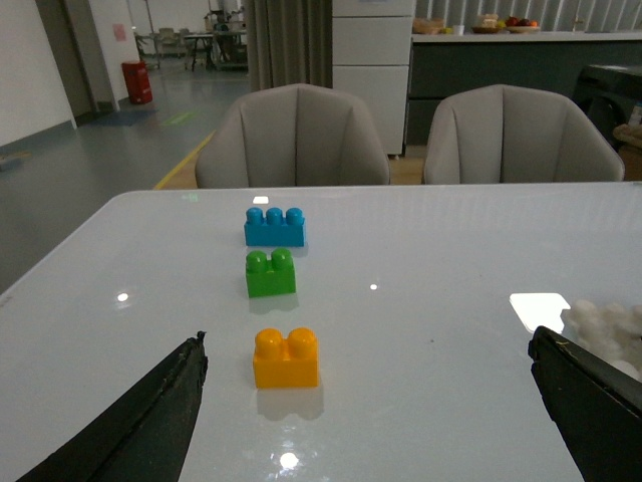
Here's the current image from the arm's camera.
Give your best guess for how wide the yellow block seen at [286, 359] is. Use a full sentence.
A grasp on the yellow block seen at [286, 359] requires a jaw opening of about 6.3 cm.
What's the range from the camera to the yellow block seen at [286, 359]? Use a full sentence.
The yellow block seen at [286, 359] appears at a camera distance of 38.2 cm.
